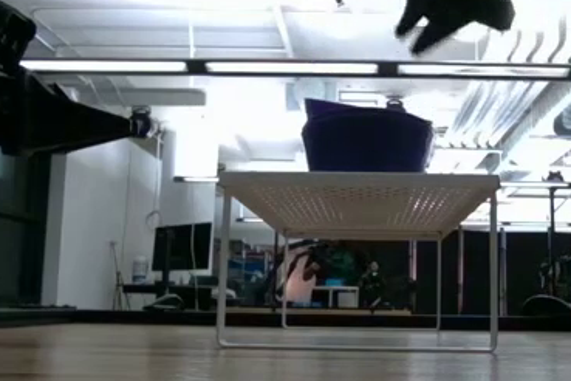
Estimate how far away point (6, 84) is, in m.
0.361
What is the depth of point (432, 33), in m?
0.489
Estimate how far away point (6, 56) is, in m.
0.404
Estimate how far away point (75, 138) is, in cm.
39.3
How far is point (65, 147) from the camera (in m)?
0.431
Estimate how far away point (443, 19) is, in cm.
48.8
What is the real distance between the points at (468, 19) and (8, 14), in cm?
38.1
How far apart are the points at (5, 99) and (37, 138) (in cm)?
3.2
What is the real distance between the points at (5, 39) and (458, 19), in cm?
38.3
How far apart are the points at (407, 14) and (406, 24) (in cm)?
0.8
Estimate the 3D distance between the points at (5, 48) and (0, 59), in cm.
0.9
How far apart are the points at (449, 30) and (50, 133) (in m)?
0.357
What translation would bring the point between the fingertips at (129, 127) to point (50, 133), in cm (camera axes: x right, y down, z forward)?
-4.3, 1.4, -3.8
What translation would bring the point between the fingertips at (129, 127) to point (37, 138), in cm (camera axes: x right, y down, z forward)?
-5.0, 1.9, -4.1
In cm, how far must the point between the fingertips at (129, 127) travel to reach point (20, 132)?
7.8
